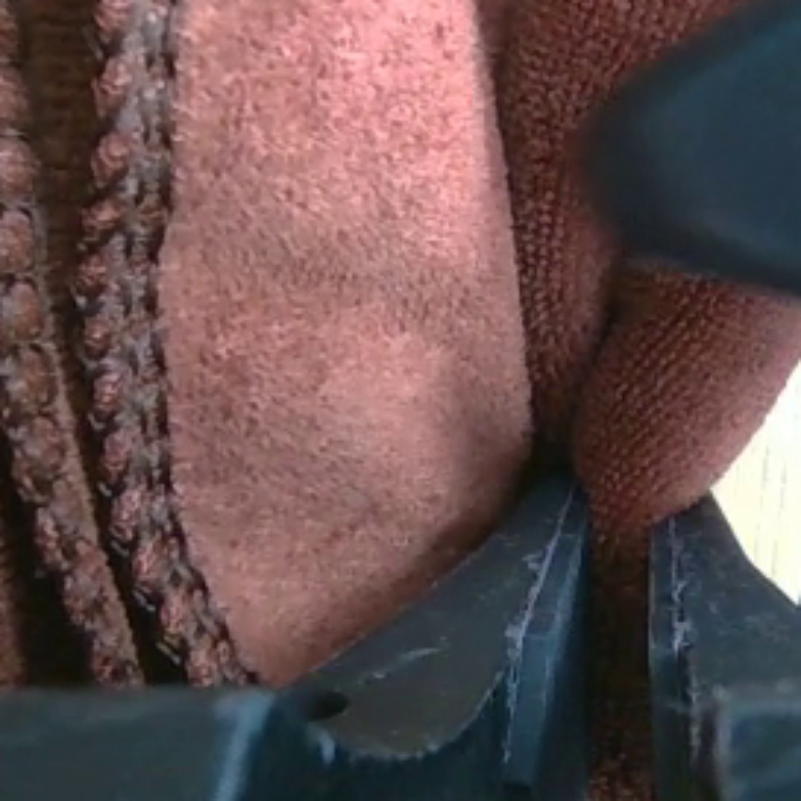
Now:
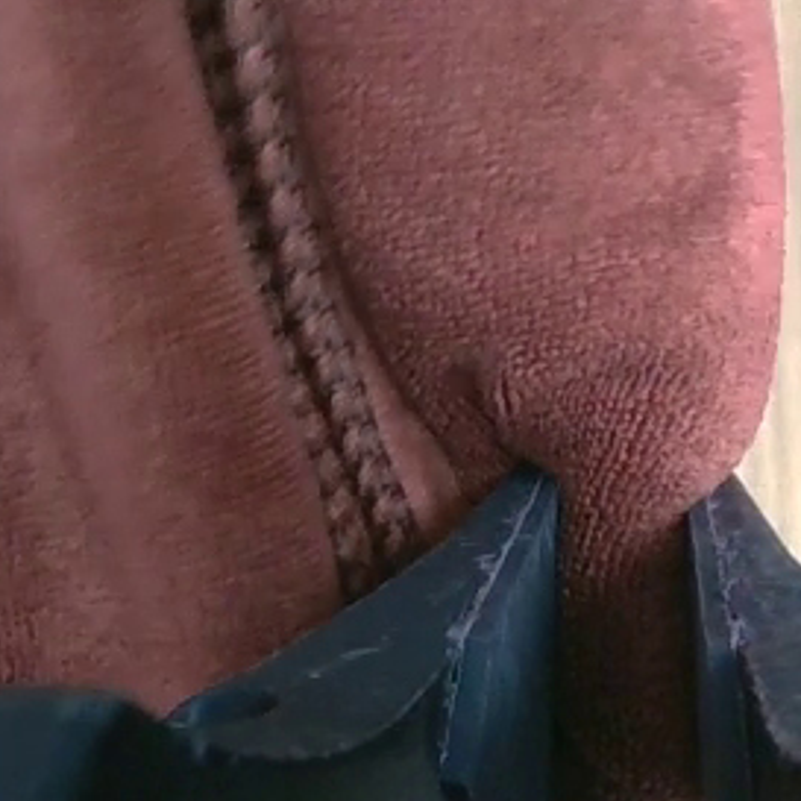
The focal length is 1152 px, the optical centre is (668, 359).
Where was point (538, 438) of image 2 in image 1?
moved
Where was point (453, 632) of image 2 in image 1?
on the gripper
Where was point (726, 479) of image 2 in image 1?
moved
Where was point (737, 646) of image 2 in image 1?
on the gripper
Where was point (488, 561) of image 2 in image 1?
on the gripper
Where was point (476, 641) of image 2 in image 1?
on the gripper
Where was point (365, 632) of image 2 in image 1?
on the gripper
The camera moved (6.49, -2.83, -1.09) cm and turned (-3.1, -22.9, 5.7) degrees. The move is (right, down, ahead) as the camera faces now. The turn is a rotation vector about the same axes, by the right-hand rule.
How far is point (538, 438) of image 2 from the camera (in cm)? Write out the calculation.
Same point in image 1: it moved, so can't triangulate
Depth: about 12.3 cm
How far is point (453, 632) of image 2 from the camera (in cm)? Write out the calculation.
Same point in image 1: it moves with the camera, so can't triangulate
Depth: about 9.2 cm
